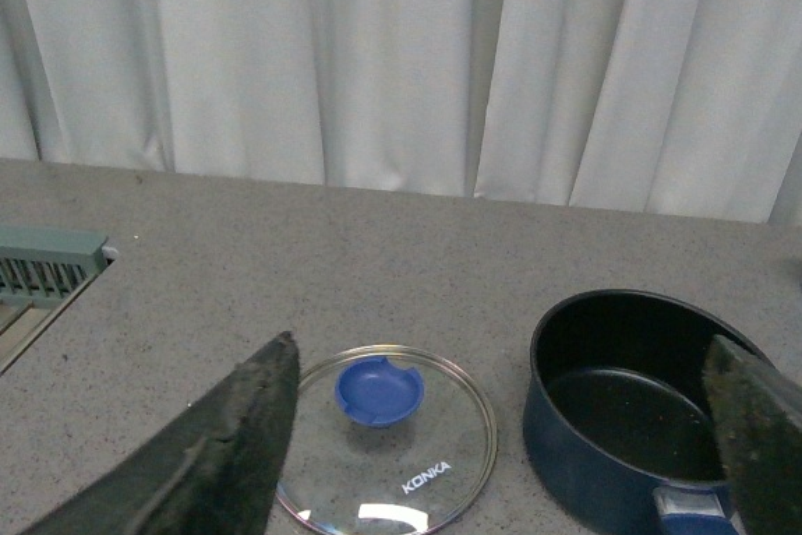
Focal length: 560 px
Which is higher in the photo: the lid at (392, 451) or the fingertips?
the fingertips
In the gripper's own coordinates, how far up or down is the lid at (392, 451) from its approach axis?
25.8 centimeters down
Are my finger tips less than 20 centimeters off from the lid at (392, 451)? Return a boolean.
false
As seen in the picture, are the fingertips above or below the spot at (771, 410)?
above
